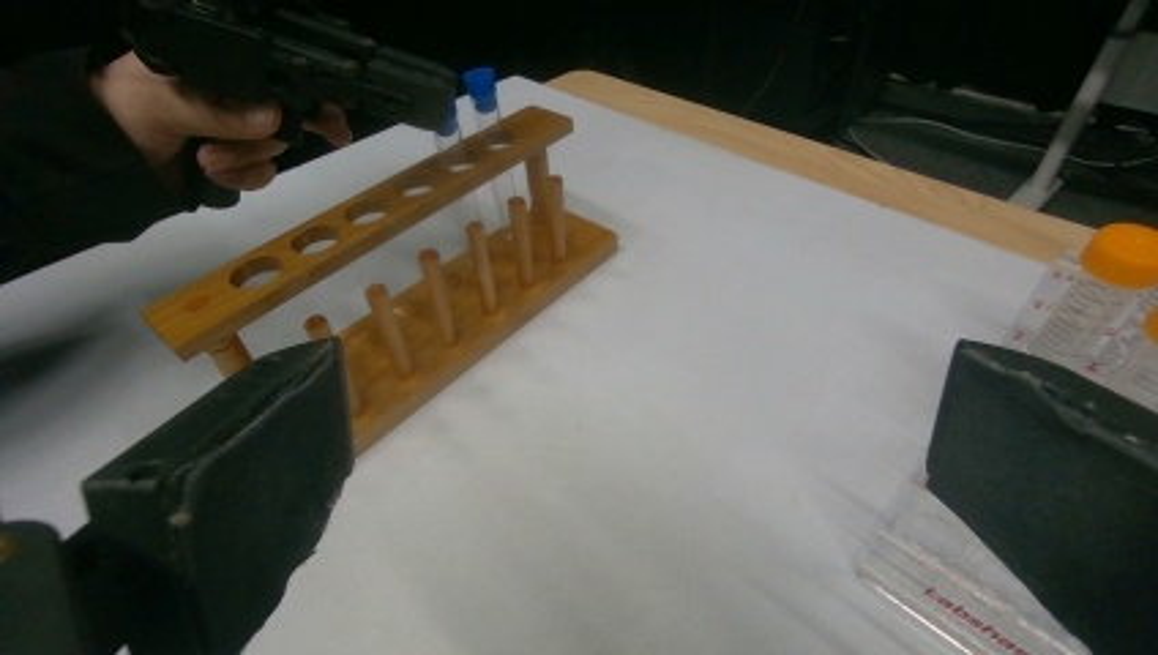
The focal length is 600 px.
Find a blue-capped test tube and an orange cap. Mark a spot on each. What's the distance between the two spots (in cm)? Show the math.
Blue-capped test tube: at (479, 75), depth: about 31.5 cm
Orange cap: at (1121, 255), depth: about 18.3 cm
Difference in the image plane: about 24.8 cm
Depth difference = 31.5 - 18.3 = 13.2 cm
Straight-line distance = sqrt(difference in the image plane^2 + depth difference^2) = sqrt(24.8^2 + 13.2^2) = 28.1 cm
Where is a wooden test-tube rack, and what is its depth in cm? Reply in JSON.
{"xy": [432, 326], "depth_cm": 33.2}
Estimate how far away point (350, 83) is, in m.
0.267
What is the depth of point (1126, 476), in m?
0.060
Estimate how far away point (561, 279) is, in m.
0.357
